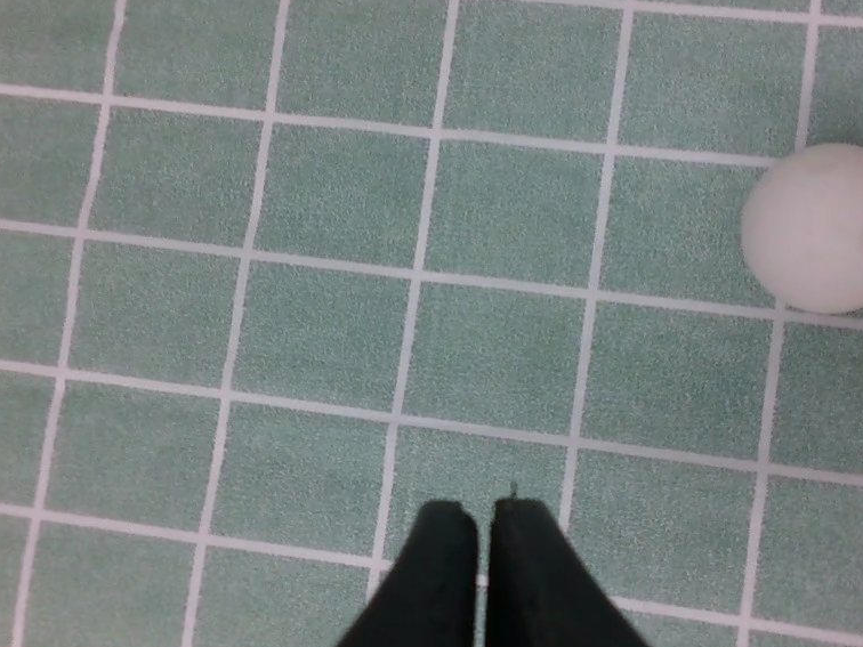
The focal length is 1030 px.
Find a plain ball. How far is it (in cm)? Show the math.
Position in the image: (832, 209)
Edge pixels: (832, 144), (832, 313)
Size in the image = 313 - 144 = 169 px
Actual size: about 3.9 cm
Depth = focal length * actual size / size in the image = 1030 * 3.9 / 169 = 23.8 cm
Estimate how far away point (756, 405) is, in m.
0.263
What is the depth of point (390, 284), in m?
0.277
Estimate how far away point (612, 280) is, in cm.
27.0
